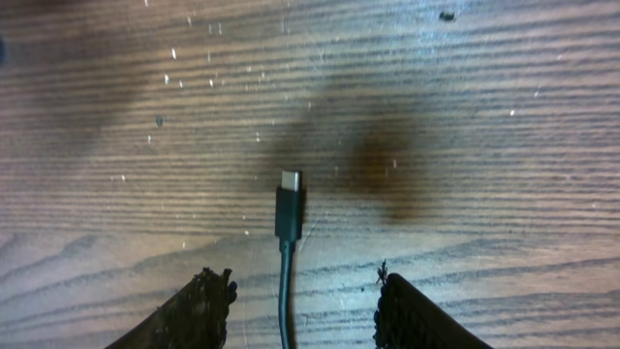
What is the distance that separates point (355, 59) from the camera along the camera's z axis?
114mm

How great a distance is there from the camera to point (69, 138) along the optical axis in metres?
0.15

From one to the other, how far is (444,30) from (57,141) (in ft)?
0.57

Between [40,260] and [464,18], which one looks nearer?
[464,18]

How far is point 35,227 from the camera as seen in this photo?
0.530ft

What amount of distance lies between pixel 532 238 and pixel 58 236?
0.22 metres

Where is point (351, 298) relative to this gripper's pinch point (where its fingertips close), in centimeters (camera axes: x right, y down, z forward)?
(1.9, 1.9, 4.0)

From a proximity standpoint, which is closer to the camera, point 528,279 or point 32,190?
point 528,279

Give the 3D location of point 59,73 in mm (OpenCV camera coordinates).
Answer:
(-112, -45, 140)

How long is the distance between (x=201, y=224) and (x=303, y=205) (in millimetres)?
49

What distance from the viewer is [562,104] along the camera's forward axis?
104 millimetres

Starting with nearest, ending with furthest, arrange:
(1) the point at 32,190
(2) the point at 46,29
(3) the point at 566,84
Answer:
(3) the point at 566,84 → (2) the point at 46,29 → (1) the point at 32,190

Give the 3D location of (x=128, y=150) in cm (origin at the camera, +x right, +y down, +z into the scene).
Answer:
(-8.1, -1.0, 14.1)

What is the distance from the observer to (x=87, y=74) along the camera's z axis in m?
0.14

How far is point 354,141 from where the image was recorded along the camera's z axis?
12.1cm

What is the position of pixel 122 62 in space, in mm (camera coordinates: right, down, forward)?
(-79, -47, 133)

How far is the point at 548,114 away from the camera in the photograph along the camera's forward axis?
106 mm

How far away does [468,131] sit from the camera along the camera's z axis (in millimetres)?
112

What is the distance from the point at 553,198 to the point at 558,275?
0.03 meters

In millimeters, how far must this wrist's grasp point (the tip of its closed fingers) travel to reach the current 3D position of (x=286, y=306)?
52

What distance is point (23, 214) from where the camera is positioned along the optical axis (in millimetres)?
162

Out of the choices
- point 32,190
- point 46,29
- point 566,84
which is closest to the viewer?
point 566,84

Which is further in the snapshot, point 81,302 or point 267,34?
point 81,302

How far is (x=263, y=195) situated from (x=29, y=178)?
123 mm

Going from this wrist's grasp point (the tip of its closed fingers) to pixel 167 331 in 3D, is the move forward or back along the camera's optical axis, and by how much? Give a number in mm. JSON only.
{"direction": "back", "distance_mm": 36}

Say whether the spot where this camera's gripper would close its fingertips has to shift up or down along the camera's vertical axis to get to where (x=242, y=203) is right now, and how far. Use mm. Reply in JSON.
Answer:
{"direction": "up", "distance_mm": 22}
